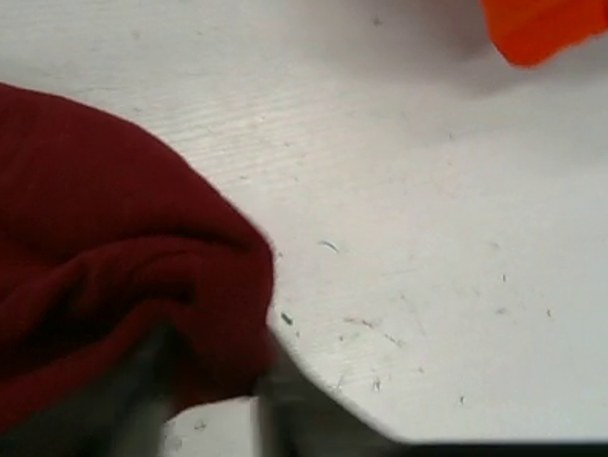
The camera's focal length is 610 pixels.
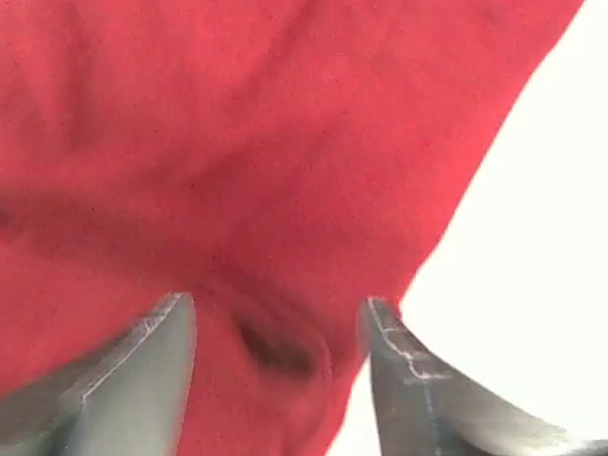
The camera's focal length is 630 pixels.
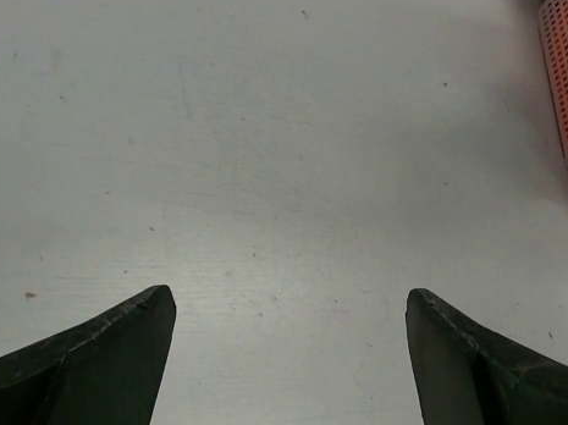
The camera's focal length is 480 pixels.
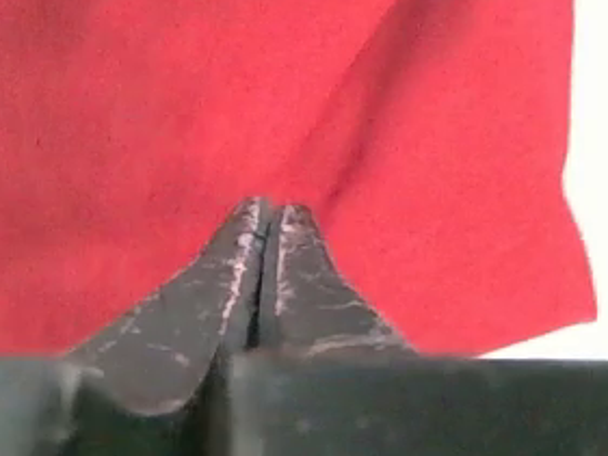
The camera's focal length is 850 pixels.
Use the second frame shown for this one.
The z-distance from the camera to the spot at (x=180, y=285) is 23.9 cm.
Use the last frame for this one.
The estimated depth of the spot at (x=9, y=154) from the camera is 19.9 cm.
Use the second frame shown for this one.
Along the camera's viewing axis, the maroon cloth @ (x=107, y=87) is 23.1 cm out.
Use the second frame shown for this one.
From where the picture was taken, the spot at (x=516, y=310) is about 25.3 cm away.
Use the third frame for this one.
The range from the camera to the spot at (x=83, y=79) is 43.4 cm.
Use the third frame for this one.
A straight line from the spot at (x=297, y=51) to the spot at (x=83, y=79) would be 22.6 cm long.
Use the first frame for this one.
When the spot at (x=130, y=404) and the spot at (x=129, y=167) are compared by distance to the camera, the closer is the spot at (x=130, y=404).
